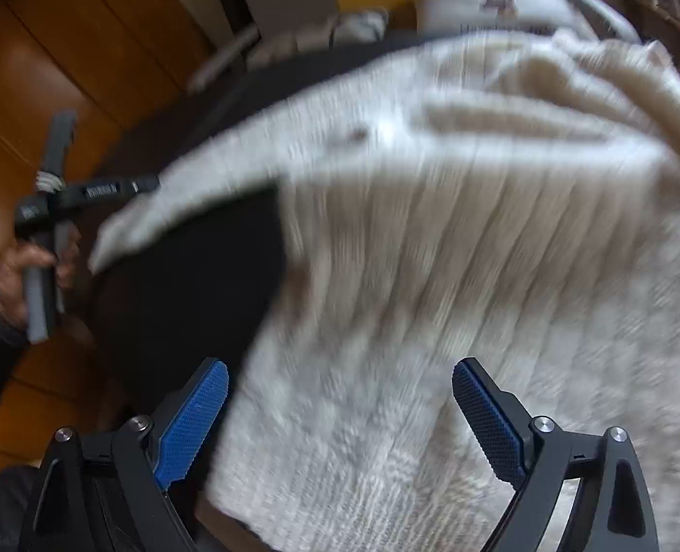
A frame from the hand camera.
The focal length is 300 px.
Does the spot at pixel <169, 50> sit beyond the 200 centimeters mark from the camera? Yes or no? No.
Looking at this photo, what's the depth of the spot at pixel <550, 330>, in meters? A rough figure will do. It's 0.11 meters away.
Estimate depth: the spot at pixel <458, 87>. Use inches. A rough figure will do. Close to 8 inches.
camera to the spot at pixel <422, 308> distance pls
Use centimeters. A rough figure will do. It's about 14 centimeters away.
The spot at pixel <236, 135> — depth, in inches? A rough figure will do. About 12 inches.
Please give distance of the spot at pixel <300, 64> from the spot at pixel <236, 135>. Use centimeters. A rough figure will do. It comes to 17 centimeters.
